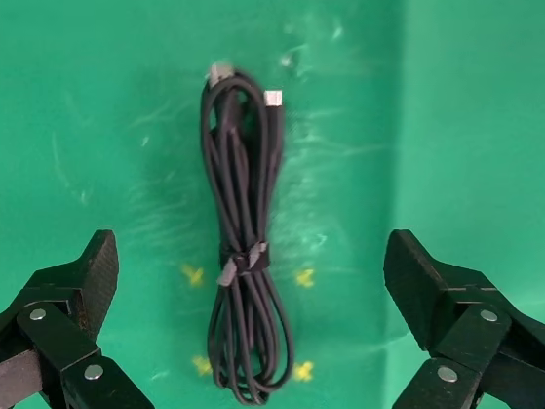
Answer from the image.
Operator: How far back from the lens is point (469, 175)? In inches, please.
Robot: 9.1
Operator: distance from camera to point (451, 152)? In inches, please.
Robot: 9.0
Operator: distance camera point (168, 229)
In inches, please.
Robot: 9.4
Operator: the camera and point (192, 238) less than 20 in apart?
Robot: yep
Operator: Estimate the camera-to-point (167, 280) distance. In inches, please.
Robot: 9.7
